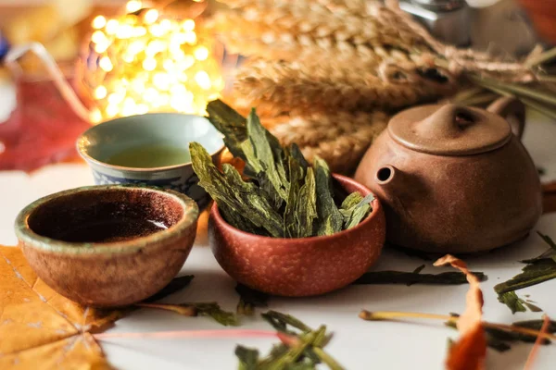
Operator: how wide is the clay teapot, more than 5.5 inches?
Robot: No.
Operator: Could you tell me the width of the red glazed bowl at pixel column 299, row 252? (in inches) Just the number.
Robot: 2.6
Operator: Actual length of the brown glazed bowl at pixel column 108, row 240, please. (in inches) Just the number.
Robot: 2.7
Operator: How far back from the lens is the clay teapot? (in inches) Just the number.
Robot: 15.8
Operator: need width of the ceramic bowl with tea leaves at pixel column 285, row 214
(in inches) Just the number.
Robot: 2.4
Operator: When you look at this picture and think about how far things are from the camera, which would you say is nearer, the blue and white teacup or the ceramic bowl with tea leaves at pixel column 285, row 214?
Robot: ceramic bowl with tea leaves
